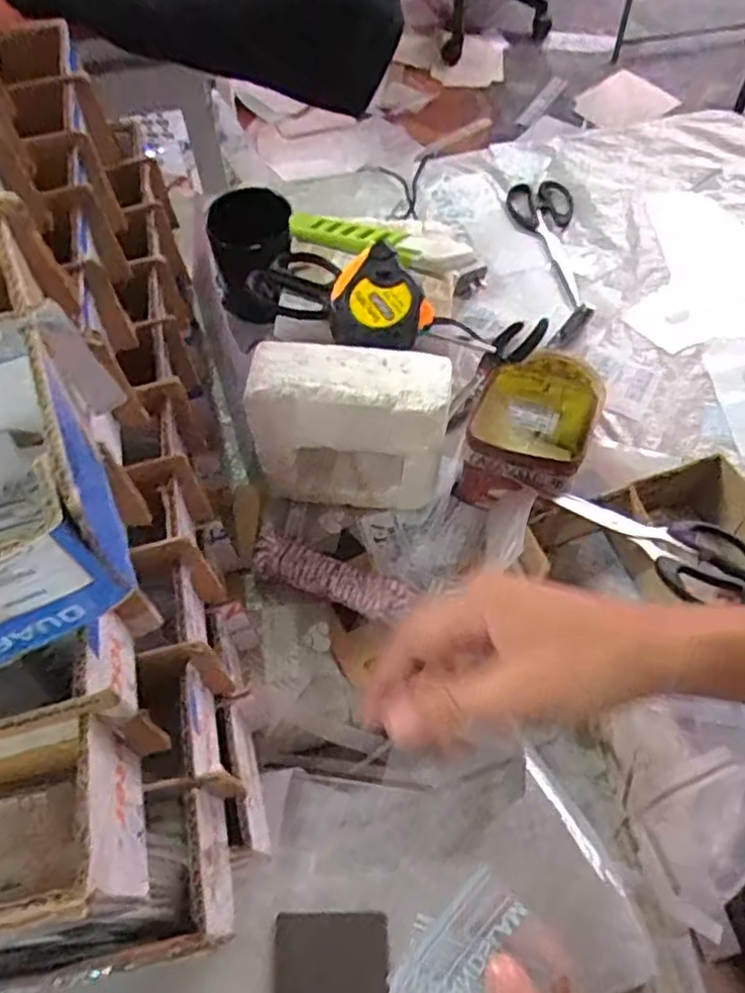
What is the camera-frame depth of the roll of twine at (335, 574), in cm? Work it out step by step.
Edge pixels: (255, 550), (408, 611)
Real span parallel to the image plane ≈ 12.8 cm
Span in pixels = √((408 − 255)² + (611 − 550)²) = 165 px
Focal length ≈ 720 px
Depth = focal length × real span ÷ span in pixels = 720 × 12.8 ÷ 165 = 55.9 cm
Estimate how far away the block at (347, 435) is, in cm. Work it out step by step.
Edge pixels: (246, 419), (448, 419)
Real span parallel to the image plane ≈ 15.4 cm
Span in pixels = 448 − 246 = 202 px
Depth = focal length × real span ÷ span in pixels = 720 × 15.4 ÷ 202 = 54.9 cm
